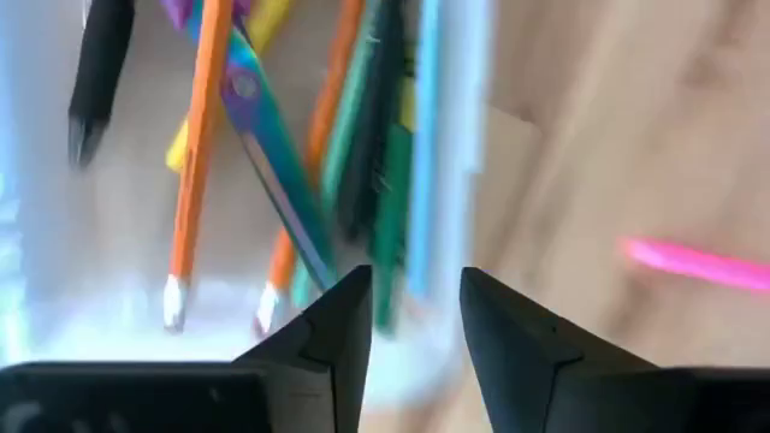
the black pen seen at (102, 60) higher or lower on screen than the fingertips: higher
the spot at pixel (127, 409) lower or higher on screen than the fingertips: lower
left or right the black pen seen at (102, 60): left
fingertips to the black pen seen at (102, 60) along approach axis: 3.2 cm
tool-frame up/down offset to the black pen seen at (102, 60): up 6.1 cm
